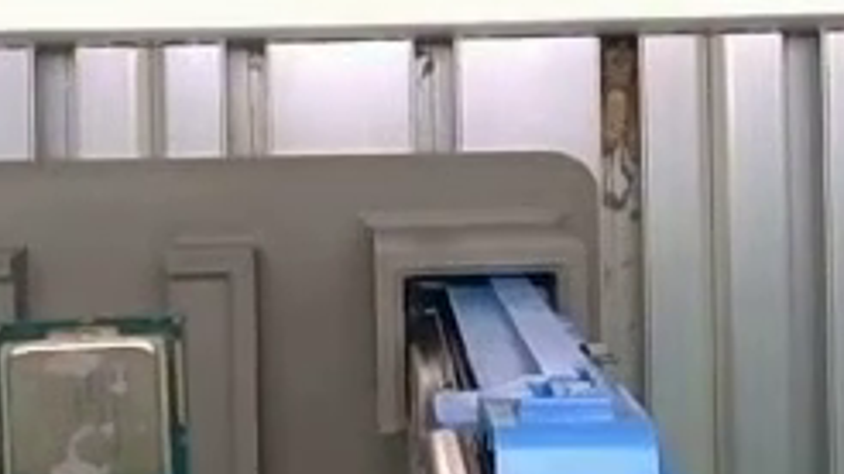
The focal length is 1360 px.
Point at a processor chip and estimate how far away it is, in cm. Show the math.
Location: (90, 396)
Edge pixels: (1, 420), (180, 412)
Size in pixels = sqrt((180 - 1)^2 + (420 - 412)^2) = 179 px
Actual size: about 3.4 cm
Depth = focal length * actual size / size in pixels = 1360 * 3.4 / 179 = 25.8 cm
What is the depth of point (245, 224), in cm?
27.8
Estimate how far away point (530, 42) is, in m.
0.29
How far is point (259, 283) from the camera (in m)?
0.28
